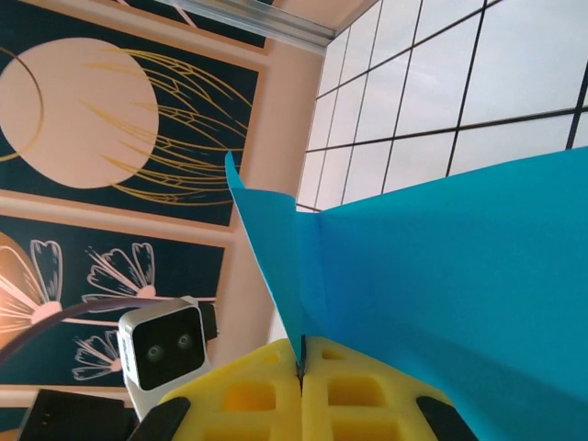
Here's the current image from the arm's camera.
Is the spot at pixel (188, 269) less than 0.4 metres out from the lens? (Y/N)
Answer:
N
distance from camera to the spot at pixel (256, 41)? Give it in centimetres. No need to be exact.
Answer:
Roughly 69 centimetres
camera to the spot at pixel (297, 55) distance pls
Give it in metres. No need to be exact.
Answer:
Roughly 0.71 metres
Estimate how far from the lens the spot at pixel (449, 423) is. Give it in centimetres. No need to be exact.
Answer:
Roughly 6 centimetres
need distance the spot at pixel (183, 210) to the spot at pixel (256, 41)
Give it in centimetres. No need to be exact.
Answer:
Roughly 35 centimetres
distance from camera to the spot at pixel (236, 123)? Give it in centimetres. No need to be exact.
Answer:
Roughly 70 centimetres
